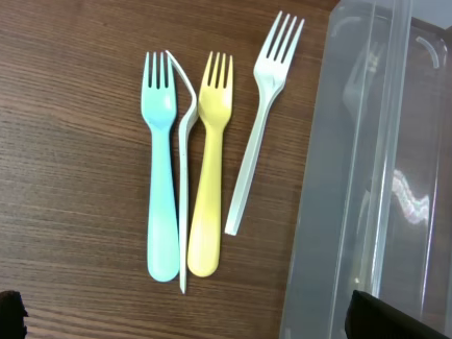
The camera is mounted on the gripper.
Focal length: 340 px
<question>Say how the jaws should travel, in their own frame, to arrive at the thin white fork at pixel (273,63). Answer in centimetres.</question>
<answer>right 6.7 centimeters, up 4.5 centimeters, forward 20.6 centimeters</answer>
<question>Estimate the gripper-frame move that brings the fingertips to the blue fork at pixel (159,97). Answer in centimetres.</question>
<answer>left 1.9 centimeters, up 2.5 centimeters, forward 17.3 centimeters</answer>
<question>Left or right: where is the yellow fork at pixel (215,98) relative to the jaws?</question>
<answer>right</answer>
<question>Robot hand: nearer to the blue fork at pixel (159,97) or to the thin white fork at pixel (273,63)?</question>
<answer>the blue fork</answer>
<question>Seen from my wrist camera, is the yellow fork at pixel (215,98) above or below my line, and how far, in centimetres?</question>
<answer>up 2.2 centimeters</answer>
